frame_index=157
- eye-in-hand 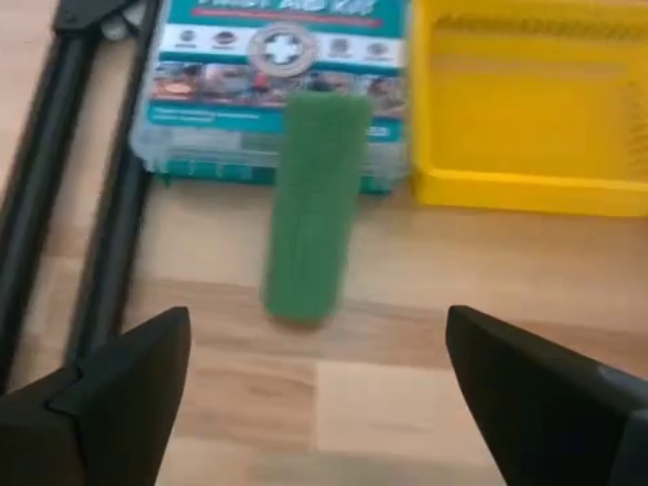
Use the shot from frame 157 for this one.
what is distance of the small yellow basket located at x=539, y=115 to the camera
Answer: 281mm
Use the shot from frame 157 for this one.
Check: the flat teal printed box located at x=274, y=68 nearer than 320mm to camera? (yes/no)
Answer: yes
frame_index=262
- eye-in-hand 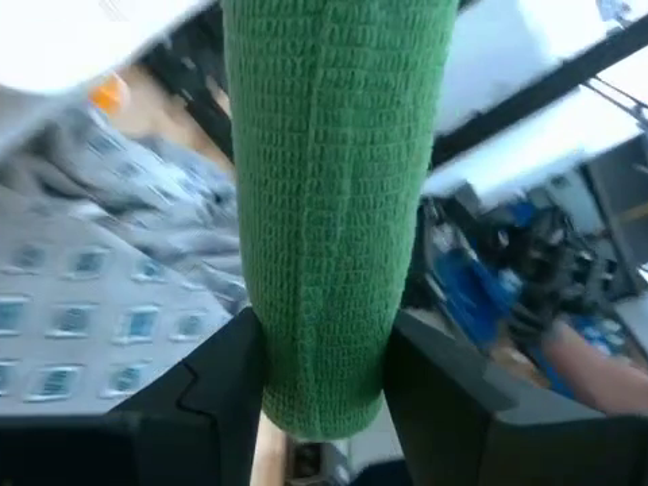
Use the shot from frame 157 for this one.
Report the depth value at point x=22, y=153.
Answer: 250mm
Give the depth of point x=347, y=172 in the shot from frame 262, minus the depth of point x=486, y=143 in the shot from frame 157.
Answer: -201mm
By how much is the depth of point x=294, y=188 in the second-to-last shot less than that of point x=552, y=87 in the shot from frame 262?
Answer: 452mm
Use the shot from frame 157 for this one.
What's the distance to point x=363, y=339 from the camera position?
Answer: 238mm
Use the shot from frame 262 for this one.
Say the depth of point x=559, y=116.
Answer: 4254mm
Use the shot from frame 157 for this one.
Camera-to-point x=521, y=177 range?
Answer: 218mm
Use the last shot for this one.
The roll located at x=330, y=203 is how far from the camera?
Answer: 74mm
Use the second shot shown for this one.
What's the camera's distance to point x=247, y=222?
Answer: 83mm
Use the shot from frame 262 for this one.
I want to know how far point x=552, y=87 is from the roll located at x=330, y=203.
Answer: 694mm
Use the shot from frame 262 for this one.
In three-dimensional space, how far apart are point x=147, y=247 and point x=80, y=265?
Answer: 43mm
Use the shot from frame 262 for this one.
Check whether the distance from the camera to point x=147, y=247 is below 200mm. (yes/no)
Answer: no
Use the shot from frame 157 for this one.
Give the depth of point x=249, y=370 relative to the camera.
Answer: 230mm
